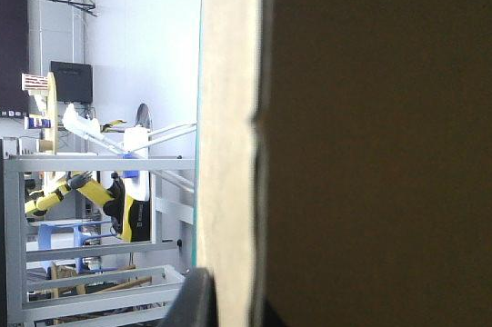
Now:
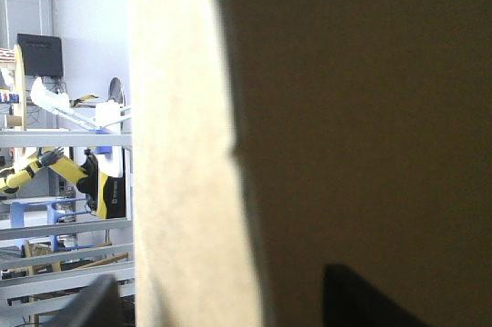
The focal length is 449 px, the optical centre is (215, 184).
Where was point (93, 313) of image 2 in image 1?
on the gripper
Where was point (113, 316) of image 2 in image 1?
on the gripper
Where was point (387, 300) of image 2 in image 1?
on the gripper
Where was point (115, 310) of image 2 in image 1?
on the gripper
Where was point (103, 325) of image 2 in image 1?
on the gripper
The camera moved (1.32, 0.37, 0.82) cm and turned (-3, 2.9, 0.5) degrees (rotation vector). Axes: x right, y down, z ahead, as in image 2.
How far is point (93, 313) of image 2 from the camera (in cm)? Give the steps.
Match in image 1: it moves with the camera, so can't triangulate
Depth by eye ≈ 9.6 cm
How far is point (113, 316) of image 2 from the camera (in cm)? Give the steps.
Match in image 1: it moves with the camera, so can't triangulate
Depth by eye ≈ 11.0 cm
